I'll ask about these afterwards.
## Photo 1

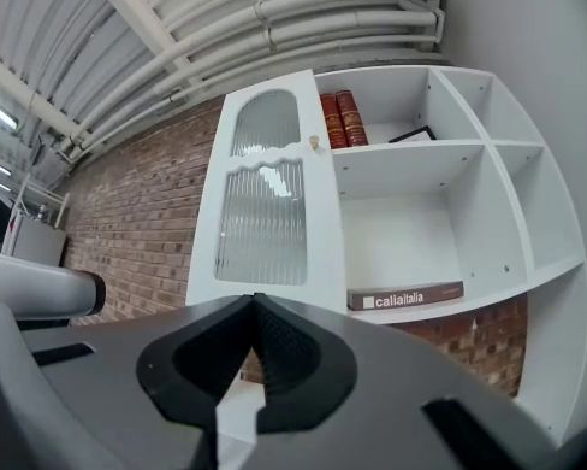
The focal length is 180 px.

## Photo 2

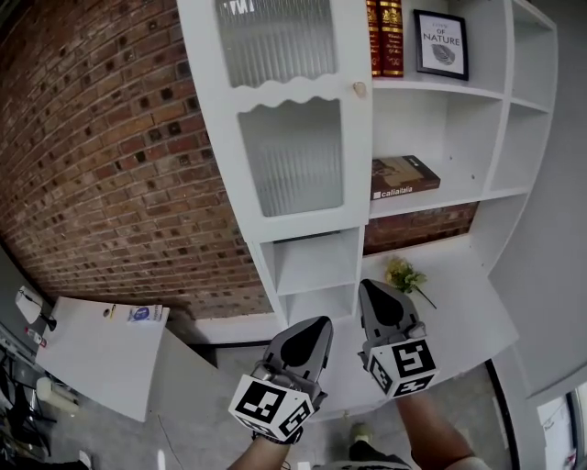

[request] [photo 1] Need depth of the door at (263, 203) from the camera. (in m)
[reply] 0.353 m
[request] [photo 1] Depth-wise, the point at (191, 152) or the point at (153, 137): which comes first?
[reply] the point at (191, 152)
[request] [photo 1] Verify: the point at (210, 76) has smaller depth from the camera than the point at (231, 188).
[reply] no
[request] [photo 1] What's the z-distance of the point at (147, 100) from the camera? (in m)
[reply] 0.860 m
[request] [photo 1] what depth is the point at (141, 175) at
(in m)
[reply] 0.954 m
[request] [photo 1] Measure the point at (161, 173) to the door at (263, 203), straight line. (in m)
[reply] 0.981 m
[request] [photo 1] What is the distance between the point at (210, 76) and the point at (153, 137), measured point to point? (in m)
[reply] 0.692 m
